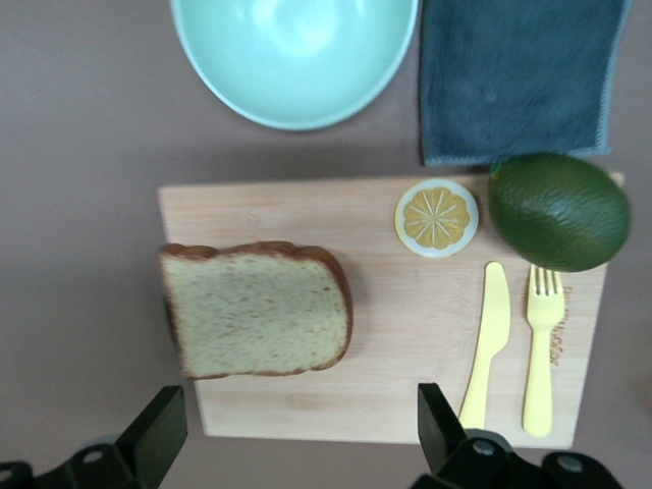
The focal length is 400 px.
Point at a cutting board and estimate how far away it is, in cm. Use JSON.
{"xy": [418, 305], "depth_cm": 30.8}
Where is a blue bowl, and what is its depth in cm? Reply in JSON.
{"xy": [295, 65], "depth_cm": 25.9}
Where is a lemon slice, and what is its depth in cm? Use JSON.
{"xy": [435, 216], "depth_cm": 28.1}
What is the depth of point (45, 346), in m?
0.367
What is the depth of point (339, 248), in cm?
30.0
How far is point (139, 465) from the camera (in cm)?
11.3
